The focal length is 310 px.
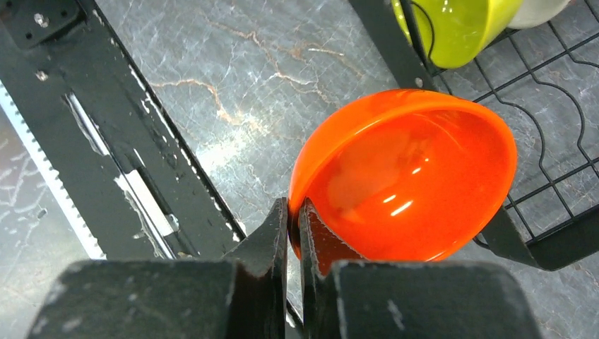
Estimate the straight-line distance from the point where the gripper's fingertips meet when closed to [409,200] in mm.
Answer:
76

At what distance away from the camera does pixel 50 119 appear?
0.291m

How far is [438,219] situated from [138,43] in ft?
1.017

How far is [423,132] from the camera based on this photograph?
0.548ft

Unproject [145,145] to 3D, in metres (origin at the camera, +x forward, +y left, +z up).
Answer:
(0.290, 0.146, 0.024)

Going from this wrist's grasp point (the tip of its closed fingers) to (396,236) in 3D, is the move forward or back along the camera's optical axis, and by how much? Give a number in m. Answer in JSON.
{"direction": "forward", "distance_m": 0.031}

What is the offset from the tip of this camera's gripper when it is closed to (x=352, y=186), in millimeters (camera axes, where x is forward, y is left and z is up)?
(33, -34, 7)

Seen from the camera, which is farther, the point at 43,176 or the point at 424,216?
the point at 43,176

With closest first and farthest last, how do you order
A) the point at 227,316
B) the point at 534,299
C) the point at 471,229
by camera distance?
the point at 227,316, the point at 471,229, the point at 534,299

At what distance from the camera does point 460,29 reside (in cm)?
24.4

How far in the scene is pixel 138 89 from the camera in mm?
294

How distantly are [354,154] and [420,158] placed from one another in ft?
0.127

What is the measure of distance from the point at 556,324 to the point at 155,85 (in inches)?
16.70

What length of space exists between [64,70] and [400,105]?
1.084ft

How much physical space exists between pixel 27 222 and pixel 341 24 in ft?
1.157

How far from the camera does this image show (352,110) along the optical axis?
0.437ft

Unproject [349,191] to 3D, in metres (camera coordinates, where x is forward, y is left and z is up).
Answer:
(0.183, -0.031, -0.012)

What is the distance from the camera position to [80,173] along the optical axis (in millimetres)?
286

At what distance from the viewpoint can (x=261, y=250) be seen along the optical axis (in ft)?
0.275

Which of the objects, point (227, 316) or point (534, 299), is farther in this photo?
point (534, 299)

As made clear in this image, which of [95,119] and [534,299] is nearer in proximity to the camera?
[534,299]

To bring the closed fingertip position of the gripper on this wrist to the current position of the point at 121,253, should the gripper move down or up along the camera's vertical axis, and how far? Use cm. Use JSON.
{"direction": "down", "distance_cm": 5.9}

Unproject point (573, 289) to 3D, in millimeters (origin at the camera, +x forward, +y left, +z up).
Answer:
(265, -241, -104)

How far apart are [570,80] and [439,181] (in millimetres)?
218

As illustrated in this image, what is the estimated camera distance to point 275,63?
29.2 centimetres

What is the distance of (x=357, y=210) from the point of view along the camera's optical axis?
0.610ft

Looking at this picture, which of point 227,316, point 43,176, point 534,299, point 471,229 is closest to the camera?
point 227,316
